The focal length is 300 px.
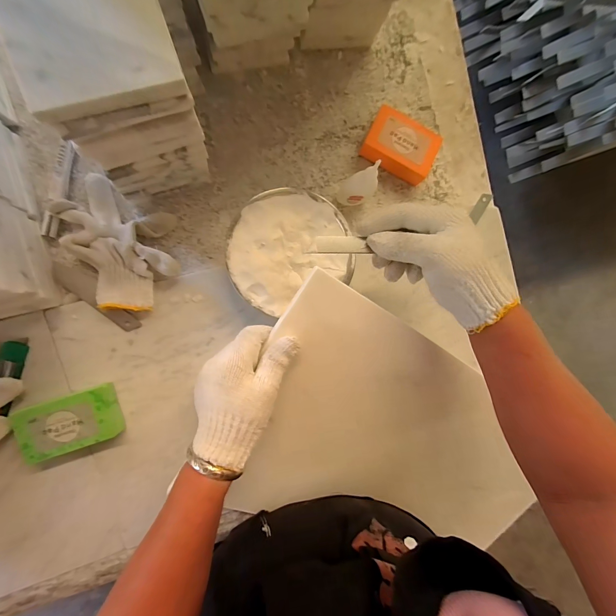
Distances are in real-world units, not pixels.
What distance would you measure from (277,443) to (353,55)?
1.709ft

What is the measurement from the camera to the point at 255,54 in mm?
385

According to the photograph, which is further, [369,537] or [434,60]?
[434,60]

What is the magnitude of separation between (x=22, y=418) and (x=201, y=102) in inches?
16.71

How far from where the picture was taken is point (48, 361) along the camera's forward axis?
0.36 m

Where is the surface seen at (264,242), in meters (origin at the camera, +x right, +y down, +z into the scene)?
(-0.049, -0.074, 0.348)

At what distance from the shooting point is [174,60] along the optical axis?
21.0 centimetres

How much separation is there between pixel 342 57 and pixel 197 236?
0.32 m

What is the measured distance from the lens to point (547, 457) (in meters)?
0.27

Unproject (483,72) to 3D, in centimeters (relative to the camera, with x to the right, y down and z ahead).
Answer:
(70.0, -93.3, 123.5)

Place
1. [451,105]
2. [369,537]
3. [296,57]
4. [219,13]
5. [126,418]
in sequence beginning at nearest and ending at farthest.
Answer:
[219,13] → [369,537] → [126,418] → [296,57] → [451,105]

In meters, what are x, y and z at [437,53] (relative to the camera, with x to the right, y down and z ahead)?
(0.187, -0.366, 0.448)

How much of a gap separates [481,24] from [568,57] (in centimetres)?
36.2

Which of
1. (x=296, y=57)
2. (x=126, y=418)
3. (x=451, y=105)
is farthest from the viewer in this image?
(x=451, y=105)

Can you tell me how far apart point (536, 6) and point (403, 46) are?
103.0 cm

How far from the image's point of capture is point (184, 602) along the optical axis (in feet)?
0.78

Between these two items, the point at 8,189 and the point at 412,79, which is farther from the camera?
the point at 412,79

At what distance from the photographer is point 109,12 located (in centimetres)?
20.2

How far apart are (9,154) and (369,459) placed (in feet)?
1.85

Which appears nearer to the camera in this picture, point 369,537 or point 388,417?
point 369,537

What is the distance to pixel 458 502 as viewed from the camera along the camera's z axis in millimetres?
483

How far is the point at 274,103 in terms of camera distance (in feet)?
1.33

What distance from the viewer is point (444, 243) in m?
0.26
